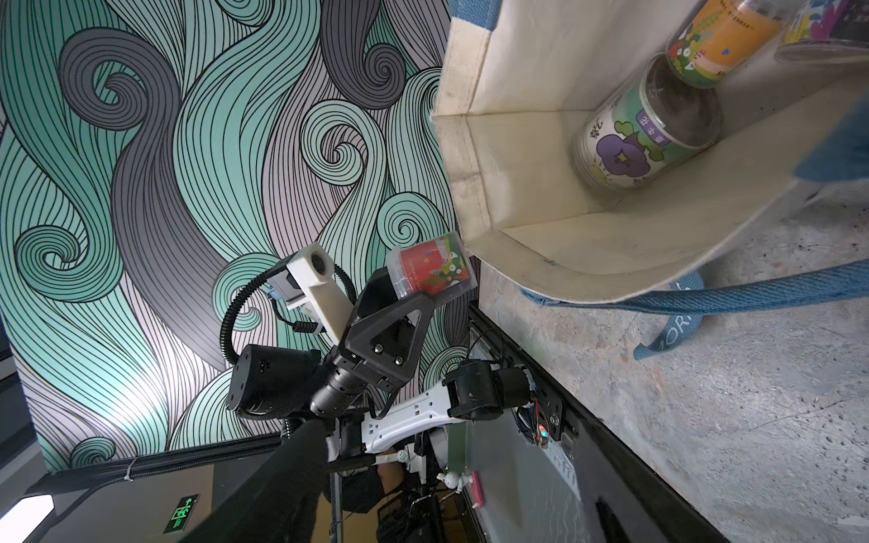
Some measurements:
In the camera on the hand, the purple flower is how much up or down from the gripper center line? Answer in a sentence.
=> Aligning the fingers with the purple flower, as seen in the wrist camera, takes a vertical move of 66 millimeters up.
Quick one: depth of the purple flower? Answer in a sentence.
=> The picture puts the purple flower at a depth of 253 millimeters.
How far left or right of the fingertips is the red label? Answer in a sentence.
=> The side-to-side move that centers the gripper on the red label is 12 millimeters to the left.
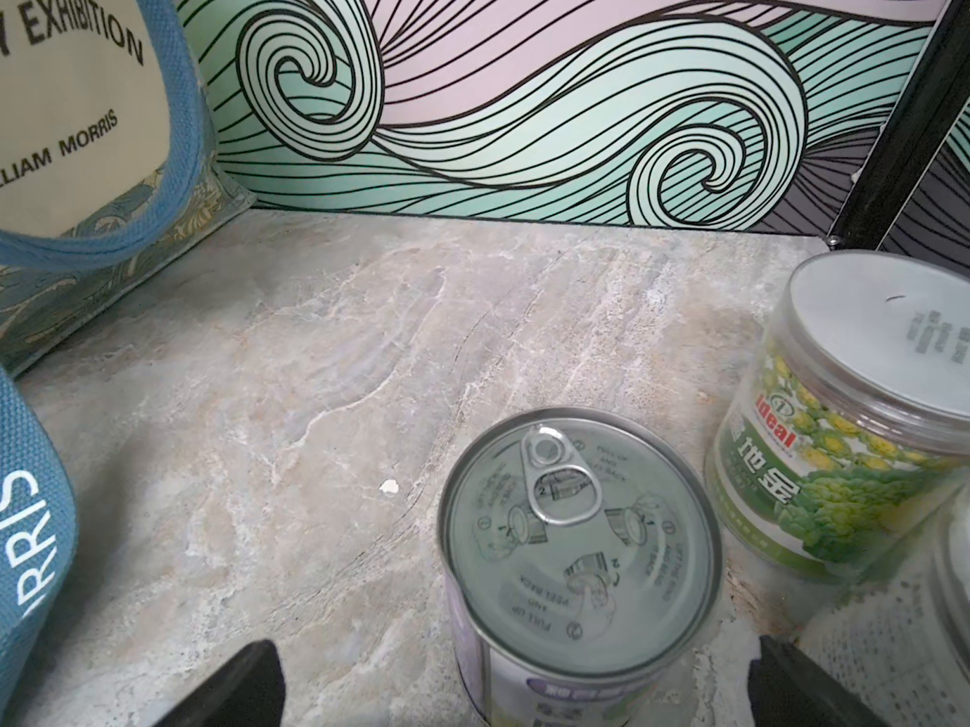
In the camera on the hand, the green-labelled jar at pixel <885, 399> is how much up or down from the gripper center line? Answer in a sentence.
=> Aligning the fingers with the green-labelled jar at pixel <885, 399>, as seen in the wrist camera, takes a vertical move of 23 millimeters up.
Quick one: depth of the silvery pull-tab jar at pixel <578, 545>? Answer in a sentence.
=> The picture puts the silvery pull-tab jar at pixel <578, 545> at a depth of 124 millimeters.
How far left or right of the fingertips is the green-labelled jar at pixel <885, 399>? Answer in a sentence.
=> The side-to-side move that centers the gripper on the green-labelled jar at pixel <885, 399> is 113 millimeters to the right.
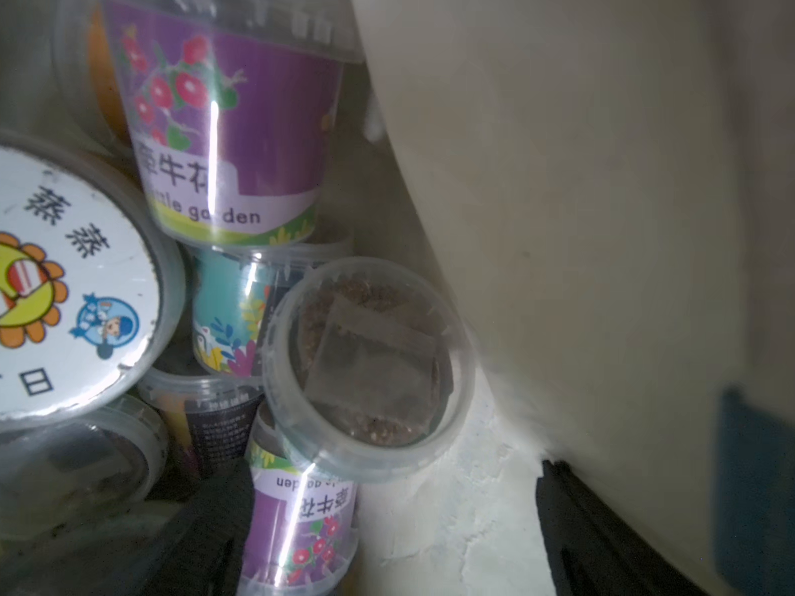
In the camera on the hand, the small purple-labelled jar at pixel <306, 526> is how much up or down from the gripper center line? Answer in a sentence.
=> Aligning the fingers with the small purple-labelled jar at pixel <306, 526>, as seen in the wrist camera, takes a vertical move of 43 millimeters down.
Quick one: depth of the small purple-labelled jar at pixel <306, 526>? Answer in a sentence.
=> The picture puts the small purple-labelled jar at pixel <306, 526> at a depth of 128 millimeters.
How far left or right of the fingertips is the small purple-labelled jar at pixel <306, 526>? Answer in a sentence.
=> The side-to-side move that centers the gripper on the small purple-labelled jar at pixel <306, 526> is 34 millimeters to the left.
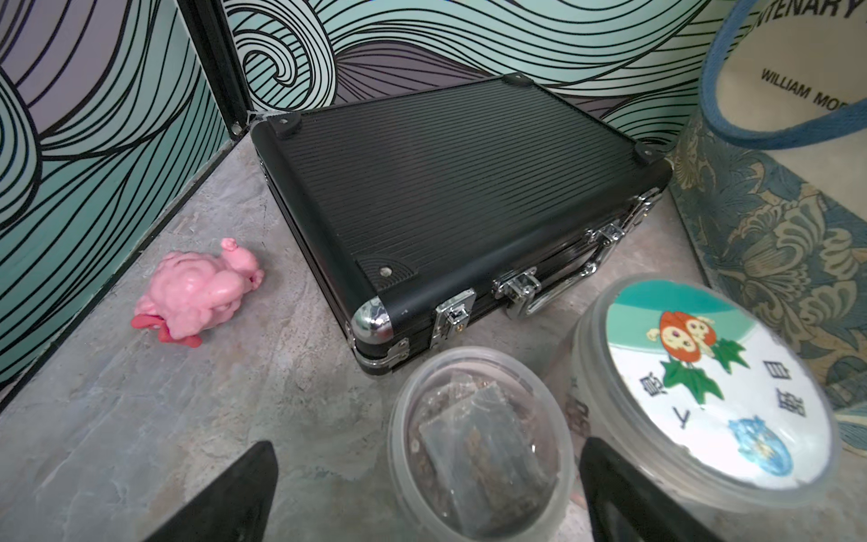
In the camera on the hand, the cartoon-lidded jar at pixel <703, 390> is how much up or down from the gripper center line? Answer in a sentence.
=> Aligning the fingers with the cartoon-lidded jar at pixel <703, 390>, as seen in the wrist camera, takes a vertical move of 9 millimeters up.
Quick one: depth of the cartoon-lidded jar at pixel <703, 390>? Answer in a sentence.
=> The picture puts the cartoon-lidded jar at pixel <703, 390> at a depth of 104 millimeters.
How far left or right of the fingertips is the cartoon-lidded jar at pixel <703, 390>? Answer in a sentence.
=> The side-to-side move that centers the gripper on the cartoon-lidded jar at pixel <703, 390> is 94 millimeters to the right.
